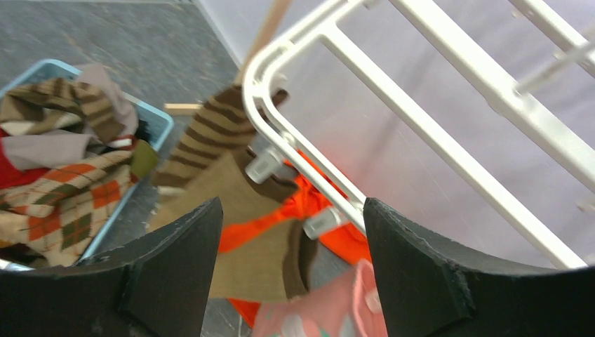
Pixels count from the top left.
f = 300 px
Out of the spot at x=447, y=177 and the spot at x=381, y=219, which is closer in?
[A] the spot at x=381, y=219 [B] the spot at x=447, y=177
A
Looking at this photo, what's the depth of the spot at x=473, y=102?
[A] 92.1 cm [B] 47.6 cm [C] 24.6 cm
B
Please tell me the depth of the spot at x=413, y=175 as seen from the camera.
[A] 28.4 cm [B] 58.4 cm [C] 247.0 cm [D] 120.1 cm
B
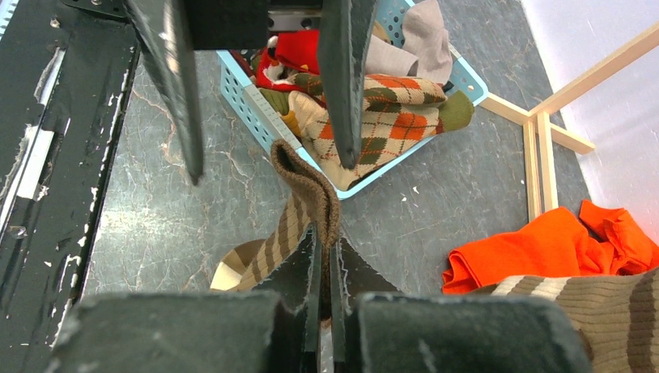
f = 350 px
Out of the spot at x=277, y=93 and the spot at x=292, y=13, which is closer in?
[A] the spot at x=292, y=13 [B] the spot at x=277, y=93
A
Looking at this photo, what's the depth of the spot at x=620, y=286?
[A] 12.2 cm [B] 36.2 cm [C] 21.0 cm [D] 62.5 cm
C
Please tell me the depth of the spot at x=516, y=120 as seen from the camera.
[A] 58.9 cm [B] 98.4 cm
A
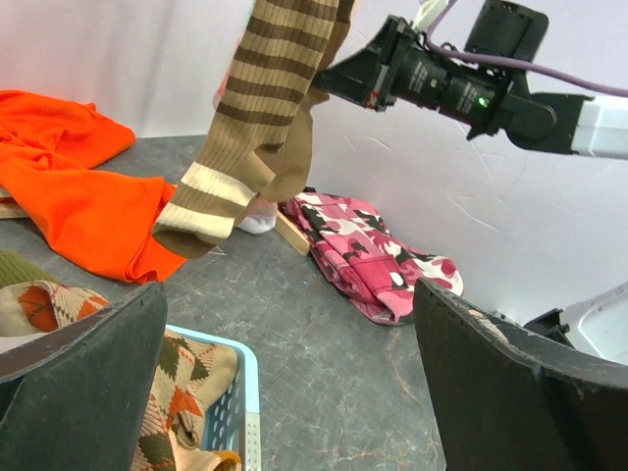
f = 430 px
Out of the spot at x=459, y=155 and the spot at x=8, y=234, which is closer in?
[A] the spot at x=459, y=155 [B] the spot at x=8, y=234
B
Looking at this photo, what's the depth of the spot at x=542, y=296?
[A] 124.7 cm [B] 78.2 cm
B
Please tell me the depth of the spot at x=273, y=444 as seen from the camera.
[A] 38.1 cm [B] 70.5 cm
A
